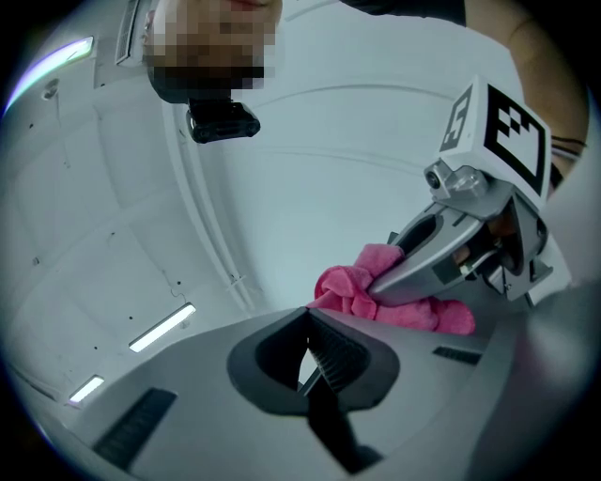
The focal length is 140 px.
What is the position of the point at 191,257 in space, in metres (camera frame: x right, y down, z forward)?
(-1.682, 0.252, 1.811)

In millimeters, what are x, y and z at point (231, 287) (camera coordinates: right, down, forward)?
(-1080, 698, 1968)

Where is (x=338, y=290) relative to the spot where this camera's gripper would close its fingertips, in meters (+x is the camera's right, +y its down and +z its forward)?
(0.028, -0.004, 0.023)

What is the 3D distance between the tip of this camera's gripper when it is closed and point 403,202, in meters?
0.619

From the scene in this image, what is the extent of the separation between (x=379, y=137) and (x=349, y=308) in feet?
2.023

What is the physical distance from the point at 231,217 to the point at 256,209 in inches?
28.27

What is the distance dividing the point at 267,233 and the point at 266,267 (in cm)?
64.4

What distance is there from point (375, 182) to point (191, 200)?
150.6cm

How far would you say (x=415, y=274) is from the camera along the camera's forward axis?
0.268 feet

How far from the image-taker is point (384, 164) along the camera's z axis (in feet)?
1.593

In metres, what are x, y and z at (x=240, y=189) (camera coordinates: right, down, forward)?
(-0.607, -0.512, 1.284)

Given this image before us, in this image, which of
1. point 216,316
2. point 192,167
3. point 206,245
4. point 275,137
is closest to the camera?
point 275,137

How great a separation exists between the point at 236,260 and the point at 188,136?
188.4cm

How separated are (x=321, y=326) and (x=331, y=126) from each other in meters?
0.727

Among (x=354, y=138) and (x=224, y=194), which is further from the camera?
(x=224, y=194)

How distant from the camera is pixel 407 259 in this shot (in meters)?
0.098

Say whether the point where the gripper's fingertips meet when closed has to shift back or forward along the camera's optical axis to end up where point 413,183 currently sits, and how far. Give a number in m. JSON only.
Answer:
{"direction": "forward", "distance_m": 0.339}

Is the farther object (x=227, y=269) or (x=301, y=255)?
(x=227, y=269)

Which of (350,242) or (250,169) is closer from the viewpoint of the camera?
(350,242)

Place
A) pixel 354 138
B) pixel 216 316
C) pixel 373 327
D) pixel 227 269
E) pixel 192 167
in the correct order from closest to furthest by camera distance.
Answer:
pixel 373 327
pixel 354 138
pixel 192 167
pixel 227 269
pixel 216 316

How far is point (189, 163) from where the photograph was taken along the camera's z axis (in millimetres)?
1014

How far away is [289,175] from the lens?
829mm

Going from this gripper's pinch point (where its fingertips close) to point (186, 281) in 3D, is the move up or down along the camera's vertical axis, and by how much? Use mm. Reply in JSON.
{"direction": "down", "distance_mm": 586}

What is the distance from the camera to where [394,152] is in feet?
1.426

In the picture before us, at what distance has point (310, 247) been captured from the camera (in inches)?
42.42

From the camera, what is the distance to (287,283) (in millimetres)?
1671

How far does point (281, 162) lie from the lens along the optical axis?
0.812 m
